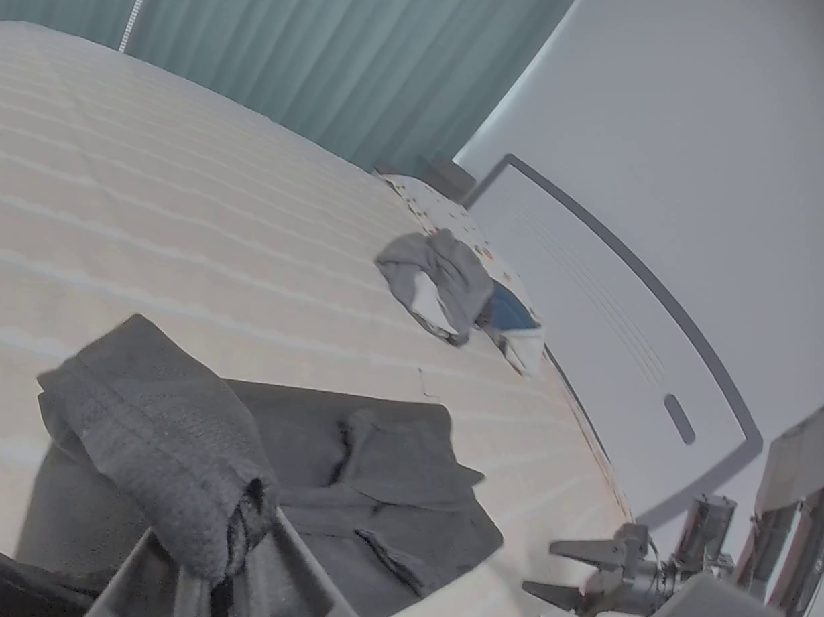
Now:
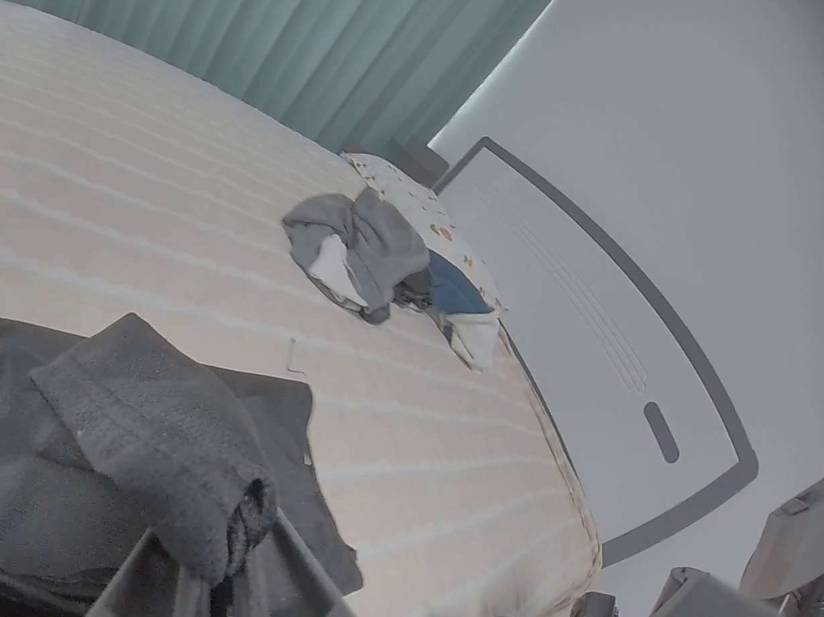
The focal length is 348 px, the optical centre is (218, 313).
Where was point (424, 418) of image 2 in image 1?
[503, 422]
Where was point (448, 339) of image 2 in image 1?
[502, 352]
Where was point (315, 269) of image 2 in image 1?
[415, 305]
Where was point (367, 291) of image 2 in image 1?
[457, 322]
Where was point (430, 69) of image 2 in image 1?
[454, 89]
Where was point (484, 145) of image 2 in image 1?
[509, 161]
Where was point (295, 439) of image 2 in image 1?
[445, 448]
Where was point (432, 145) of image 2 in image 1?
[457, 160]
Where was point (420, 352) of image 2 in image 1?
[488, 366]
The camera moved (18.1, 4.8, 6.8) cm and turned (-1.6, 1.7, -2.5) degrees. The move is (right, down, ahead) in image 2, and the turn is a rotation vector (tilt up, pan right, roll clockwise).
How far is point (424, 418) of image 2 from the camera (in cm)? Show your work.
Match in image 1: (503, 422)
Lens distortion: too large to triangulate
Depth ≈ 42.6 cm
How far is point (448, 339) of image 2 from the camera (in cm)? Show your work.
Match in image 1: (502, 352)
Lens distortion: too large to triangulate
Depth ≈ 64.5 cm
